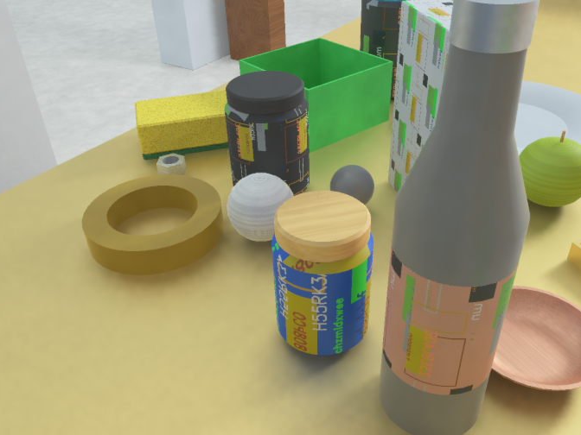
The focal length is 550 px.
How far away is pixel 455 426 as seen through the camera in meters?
0.302

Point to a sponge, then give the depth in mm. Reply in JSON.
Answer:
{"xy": [181, 124], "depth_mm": 578}

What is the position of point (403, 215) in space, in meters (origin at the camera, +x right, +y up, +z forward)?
(0.050, 0.001, 0.246)

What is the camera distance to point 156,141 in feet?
1.904

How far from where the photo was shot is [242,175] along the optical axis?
0.497m

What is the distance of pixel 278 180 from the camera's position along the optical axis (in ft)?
1.457

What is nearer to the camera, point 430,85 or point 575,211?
point 430,85

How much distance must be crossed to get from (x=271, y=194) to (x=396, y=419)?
19.3cm

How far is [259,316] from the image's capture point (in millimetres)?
392

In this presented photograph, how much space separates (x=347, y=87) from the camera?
0.583 metres

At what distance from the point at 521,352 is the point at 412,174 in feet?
0.583

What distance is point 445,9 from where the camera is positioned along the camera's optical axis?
0.414 metres

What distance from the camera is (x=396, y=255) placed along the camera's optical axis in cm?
26.1

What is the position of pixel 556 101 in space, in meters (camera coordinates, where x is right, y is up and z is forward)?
(0.317, 0.139, 0.653)

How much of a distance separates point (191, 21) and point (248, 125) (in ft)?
7.231

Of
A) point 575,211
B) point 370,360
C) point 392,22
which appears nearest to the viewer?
point 370,360

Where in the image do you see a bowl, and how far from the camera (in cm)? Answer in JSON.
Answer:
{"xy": [549, 343], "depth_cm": 35.7}

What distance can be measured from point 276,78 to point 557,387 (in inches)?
12.78

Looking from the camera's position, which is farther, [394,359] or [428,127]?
[428,127]
